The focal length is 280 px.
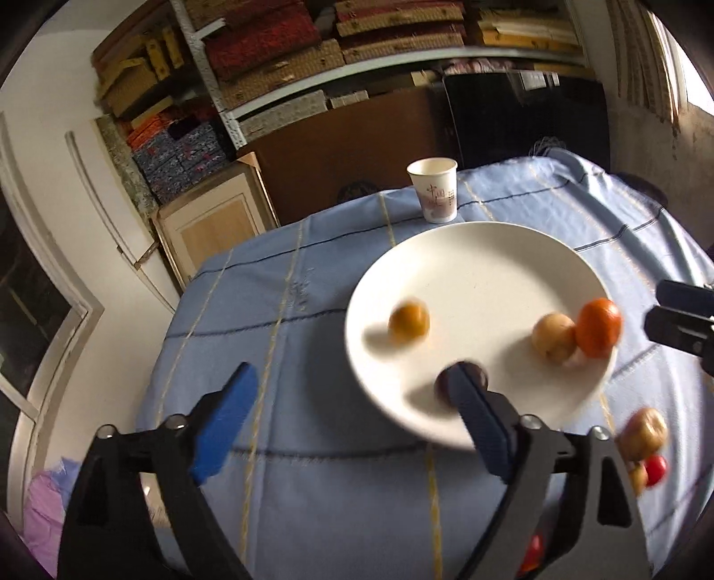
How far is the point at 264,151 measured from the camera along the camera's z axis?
3.429 feet

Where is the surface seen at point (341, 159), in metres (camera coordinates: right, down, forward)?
(-0.050, -0.582, 1.083)

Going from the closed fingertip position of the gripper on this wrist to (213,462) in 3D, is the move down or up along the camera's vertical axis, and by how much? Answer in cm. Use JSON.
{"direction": "down", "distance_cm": 2.1}

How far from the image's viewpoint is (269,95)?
895mm

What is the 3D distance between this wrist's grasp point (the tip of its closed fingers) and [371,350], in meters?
0.109

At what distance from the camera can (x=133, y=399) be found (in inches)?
33.78

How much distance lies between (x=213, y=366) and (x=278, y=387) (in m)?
0.109

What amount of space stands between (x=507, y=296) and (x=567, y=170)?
400mm

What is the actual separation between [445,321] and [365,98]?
1126 mm

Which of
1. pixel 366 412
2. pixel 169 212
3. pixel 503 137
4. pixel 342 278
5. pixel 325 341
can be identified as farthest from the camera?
pixel 169 212

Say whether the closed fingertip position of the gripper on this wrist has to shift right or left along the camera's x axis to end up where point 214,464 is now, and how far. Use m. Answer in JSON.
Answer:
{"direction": "left", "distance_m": 0.046}

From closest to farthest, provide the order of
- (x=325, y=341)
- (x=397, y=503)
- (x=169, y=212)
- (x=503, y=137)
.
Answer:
(x=397, y=503)
(x=325, y=341)
(x=503, y=137)
(x=169, y=212)

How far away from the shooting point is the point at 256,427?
234 mm

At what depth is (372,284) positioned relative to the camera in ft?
0.934

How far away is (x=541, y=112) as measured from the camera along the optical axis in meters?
0.812

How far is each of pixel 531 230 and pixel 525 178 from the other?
23.9 cm

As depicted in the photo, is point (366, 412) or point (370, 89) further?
point (370, 89)

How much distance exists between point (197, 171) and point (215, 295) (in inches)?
42.94

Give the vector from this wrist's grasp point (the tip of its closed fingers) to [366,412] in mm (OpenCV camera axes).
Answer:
(12, 66, 88)

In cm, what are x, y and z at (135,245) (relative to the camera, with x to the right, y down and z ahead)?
(-109.5, -24.7, 104.9)

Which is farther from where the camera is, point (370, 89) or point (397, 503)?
point (370, 89)

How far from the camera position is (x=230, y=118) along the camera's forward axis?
37.20 inches

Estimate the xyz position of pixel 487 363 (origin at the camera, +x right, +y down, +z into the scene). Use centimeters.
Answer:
(11.5, 6.0, 21.0)

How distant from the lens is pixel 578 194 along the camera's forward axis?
0.332m

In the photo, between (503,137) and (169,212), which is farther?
(169,212)

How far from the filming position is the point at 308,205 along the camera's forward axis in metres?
1.198

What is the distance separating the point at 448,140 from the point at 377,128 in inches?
12.53
